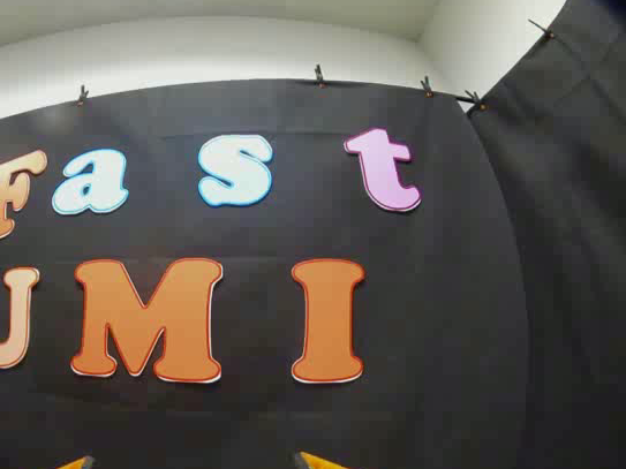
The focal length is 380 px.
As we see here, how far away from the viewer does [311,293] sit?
0.805 meters

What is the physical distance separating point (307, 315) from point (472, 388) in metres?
0.454

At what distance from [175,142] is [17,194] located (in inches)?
18.72

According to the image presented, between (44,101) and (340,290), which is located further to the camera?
(44,101)

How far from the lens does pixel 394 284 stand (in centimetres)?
85.3

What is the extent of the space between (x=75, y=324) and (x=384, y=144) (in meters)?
0.965

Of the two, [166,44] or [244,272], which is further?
[166,44]

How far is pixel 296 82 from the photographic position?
1.131 m

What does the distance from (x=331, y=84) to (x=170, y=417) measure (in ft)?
3.844

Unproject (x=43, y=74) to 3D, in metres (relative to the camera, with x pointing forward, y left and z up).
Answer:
(1.403, 1.223, 1.040)

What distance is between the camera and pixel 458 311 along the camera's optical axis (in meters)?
0.850

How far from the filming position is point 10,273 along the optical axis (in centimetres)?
70.0

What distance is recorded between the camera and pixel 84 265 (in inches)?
29.15

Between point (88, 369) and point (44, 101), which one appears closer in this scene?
point (88, 369)

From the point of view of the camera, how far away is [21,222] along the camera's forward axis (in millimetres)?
771

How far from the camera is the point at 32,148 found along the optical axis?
886 millimetres

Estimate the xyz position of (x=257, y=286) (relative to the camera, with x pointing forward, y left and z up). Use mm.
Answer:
(790, 117, -126)

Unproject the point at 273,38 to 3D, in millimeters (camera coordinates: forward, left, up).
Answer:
(1730, 100, 1186)

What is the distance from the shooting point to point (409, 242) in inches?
35.86

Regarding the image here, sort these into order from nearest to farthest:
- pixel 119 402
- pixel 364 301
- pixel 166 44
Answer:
pixel 119 402
pixel 364 301
pixel 166 44

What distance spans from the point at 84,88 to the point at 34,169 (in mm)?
443

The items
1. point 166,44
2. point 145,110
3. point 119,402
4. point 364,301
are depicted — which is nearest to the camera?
point 119,402

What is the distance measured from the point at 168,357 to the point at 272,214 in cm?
43.4
